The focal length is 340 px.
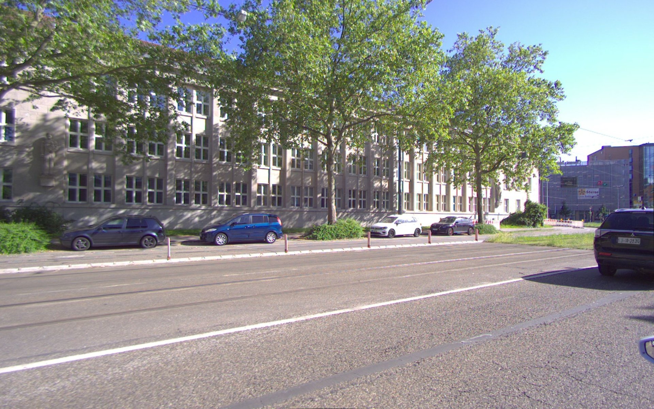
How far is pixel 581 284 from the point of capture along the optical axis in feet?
24.0

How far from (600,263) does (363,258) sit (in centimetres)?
632

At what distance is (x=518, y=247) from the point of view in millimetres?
15608

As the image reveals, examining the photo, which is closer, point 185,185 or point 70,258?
point 70,258

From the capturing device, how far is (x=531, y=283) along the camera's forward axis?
7.46 m

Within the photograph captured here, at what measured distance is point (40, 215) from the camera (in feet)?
60.6

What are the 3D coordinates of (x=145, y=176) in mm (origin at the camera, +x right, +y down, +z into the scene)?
(-13705, -2167, 25052)

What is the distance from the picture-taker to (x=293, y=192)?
31.7 metres

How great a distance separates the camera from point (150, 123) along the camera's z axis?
18119 millimetres

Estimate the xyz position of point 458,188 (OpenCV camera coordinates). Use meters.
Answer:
(17.31, -2.34, 44.92)

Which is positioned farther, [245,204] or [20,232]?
[245,204]

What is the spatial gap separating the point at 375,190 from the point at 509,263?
2990 centimetres

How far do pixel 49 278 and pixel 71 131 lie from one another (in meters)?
25.1

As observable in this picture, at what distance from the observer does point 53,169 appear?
71.3 feet

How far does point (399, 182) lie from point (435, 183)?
20.6ft

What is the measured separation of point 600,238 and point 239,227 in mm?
14913

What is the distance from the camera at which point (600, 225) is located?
763 centimetres

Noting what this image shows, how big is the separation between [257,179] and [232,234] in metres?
12.6

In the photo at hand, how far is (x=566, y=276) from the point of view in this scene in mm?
8234

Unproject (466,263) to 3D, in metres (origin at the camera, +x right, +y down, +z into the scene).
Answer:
(4.32, 1.70, 10.53)

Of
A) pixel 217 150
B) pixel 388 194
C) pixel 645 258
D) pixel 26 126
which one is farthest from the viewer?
pixel 388 194

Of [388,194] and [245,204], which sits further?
[388,194]

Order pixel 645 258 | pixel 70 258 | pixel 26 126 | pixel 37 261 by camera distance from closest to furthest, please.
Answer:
pixel 645 258 → pixel 37 261 → pixel 70 258 → pixel 26 126
